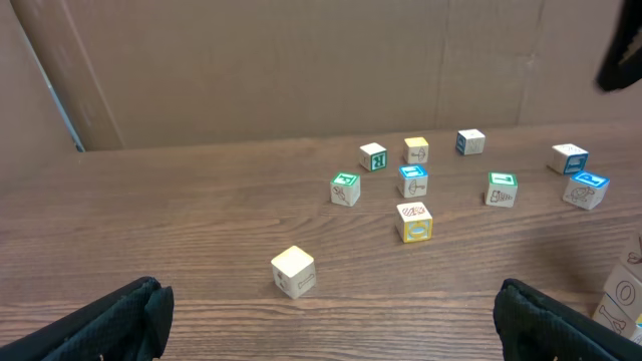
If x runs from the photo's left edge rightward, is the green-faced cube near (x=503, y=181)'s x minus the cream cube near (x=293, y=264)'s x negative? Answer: no
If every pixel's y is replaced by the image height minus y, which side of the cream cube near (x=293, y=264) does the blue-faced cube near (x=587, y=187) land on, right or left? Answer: right
